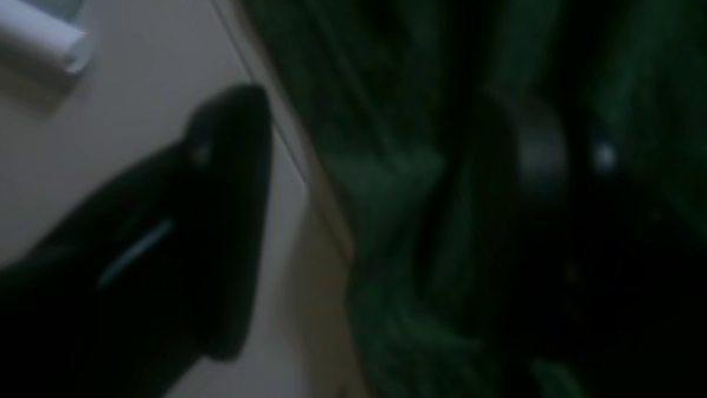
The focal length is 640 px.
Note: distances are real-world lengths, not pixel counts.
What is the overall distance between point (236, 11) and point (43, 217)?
0.096 metres

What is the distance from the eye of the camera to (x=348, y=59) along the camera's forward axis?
0.190 meters

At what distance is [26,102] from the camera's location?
0.224m

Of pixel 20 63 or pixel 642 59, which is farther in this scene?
pixel 20 63

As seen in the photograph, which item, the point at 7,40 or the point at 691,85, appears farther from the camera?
the point at 7,40

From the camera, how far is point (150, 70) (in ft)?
0.691

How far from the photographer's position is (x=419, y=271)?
0.610ft

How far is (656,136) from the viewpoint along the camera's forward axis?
0.542 ft

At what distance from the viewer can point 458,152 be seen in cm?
18.0

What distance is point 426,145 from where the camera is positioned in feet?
0.603

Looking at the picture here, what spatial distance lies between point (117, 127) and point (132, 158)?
1.2cm

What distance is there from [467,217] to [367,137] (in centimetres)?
3.7

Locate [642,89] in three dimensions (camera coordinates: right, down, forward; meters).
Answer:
(0.077, -0.029, 0.165)

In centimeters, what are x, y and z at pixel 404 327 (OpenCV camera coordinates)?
(1.5, 3.7, 18.7)

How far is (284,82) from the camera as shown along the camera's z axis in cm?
19.7

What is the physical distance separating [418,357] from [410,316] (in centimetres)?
1.1

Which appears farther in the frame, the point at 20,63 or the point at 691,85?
the point at 20,63

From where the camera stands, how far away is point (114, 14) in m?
0.214

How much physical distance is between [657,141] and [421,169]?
2.53 inches

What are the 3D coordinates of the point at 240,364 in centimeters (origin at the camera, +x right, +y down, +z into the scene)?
(-3.4, 5.1, 20.4)
